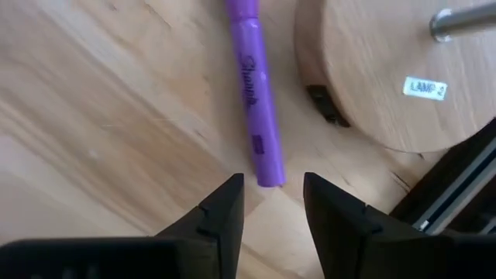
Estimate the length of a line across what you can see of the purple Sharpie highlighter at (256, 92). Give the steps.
Actual size ≈ 1.5 cm
Opposite edges: (243, 94), (270, 90)
Apparent size = √((270 − 243)² + (94 − 90)²) = 27 px
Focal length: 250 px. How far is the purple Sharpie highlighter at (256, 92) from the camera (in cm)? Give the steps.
Depth = focal length × actual size / apparent size = 250 × 1.5 / 27 = 13.9 cm
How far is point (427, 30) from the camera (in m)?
0.133
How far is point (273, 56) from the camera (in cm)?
14.9
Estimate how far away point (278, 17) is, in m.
0.145
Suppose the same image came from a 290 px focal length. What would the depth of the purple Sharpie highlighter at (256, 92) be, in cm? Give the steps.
Depth = focal length × actual size / apparent size = 290 × 1.5 / 27 = 16.1 cm
